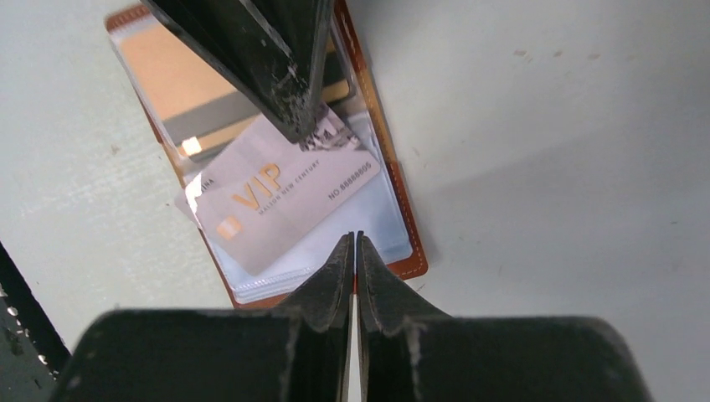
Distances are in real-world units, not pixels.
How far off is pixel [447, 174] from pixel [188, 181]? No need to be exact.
12 centimetres

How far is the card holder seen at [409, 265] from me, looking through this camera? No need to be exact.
18 centimetres

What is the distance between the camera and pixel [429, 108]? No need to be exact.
16 centimetres

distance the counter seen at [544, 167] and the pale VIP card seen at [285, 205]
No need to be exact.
12 centimetres

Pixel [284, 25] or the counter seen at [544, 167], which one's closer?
pixel [284, 25]

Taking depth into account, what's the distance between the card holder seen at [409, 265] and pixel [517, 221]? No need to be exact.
6 centimetres

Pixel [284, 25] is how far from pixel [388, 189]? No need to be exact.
8 centimetres

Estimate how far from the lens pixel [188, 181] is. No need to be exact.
17 centimetres

